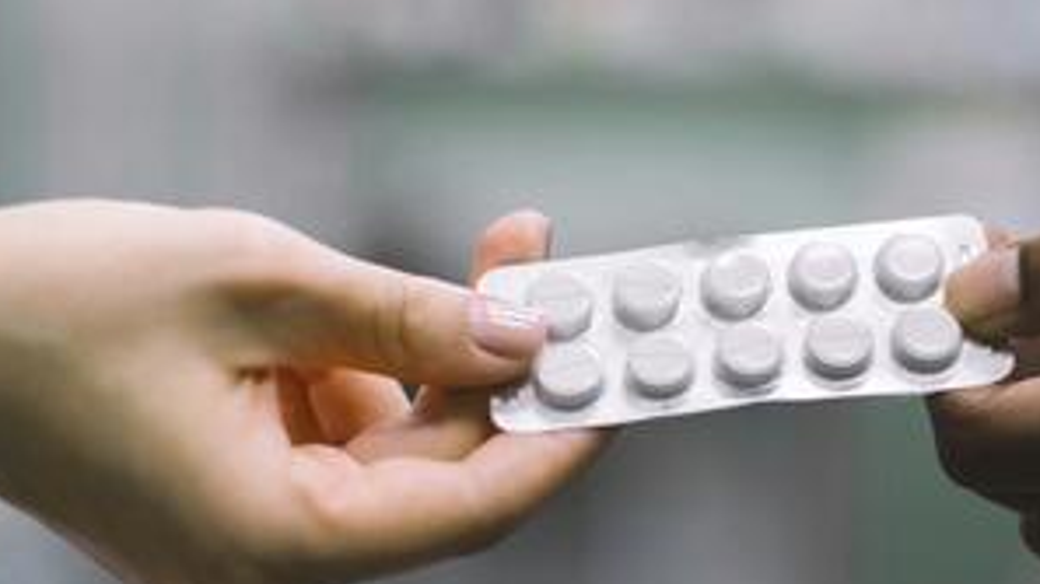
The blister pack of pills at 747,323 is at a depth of 52cm.
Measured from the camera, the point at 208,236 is 47cm away.
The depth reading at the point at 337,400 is 53cm.
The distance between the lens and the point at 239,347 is 47cm.
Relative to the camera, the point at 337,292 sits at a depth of 47cm.
